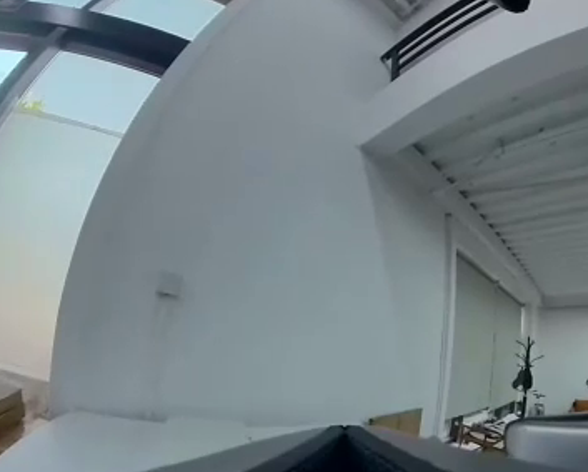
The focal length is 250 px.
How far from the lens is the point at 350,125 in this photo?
170.1cm

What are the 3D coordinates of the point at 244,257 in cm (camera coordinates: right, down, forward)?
(-21.5, 8.8, 109.4)

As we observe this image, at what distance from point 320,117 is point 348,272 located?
38.59 inches

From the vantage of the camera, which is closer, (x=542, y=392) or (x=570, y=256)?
(x=570, y=256)

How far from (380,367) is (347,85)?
6.540ft

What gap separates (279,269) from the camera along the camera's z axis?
1152 mm

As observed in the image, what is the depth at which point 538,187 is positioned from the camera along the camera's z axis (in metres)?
1.668

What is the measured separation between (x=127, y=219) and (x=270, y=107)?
0.926m

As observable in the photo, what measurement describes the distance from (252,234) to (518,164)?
6.957 feet

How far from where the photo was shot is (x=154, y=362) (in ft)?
2.646

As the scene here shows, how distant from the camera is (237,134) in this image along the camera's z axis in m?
1.259

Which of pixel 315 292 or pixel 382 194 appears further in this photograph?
pixel 382 194

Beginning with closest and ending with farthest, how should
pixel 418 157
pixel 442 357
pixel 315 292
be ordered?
pixel 315 292 → pixel 442 357 → pixel 418 157

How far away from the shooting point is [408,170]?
6.043 feet

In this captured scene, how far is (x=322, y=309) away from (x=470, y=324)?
2.152 metres

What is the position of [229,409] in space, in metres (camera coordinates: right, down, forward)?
(-0.290, 0.668, 0.850)

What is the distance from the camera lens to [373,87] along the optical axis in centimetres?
202.4

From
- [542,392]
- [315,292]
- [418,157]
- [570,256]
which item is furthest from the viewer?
[542,392]

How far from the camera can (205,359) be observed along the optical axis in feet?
2.915

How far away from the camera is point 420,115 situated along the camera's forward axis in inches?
54.19

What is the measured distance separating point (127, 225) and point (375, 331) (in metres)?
1.306

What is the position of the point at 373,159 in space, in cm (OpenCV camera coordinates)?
(53.8, -55.5, 173.0)
